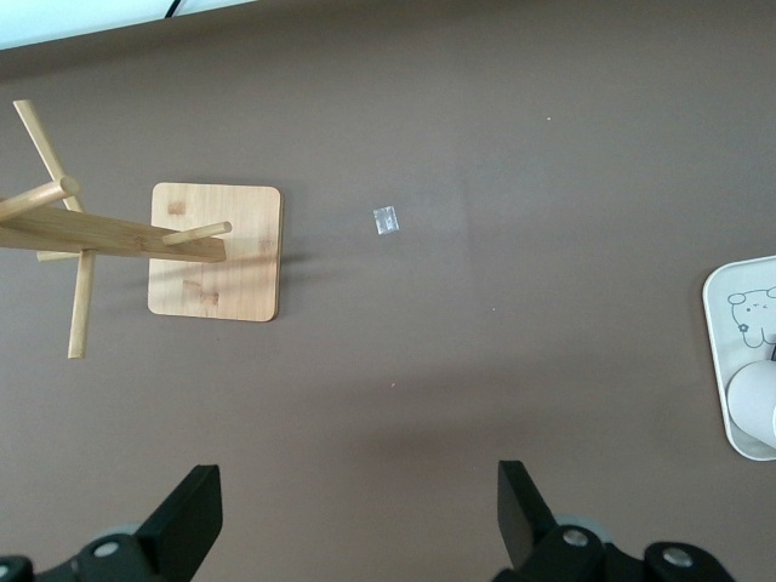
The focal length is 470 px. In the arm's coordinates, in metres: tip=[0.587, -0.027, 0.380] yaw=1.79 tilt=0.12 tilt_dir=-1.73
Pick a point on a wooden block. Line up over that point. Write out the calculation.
Wooden block: pixel (235, 287)
Where the gripper would land: (420, 333)
Gap right in the picture ≈ -0.220 m
Gap up in the picture ≈ 0.058 m
Picture right, in the arm's axes = (cos(yaw), sin(yaw)) = (cos(1.79), sin(1.79)) = (-0.217, 0.976)
Picture up, in the arm's axes = (-sin(yaw), cos(yaw)) = (-0.976, -0.217)
Move = gap right × picture right + gap up × picture up = -0.220 × (-0.217, 0.976) + 0.058 × (-0.976, -0.217) = (-0.009, -0.227) m
Target = tip + move = (0.587, -0.027) + (-0.009, -0.227) = (0.578, -0.254) m
Distance to move = √((-0.009)² + (-0.227)²) = 0.227 m
Already lined up (within 0.02 m)? 0.227 ≥ 0.02, so no
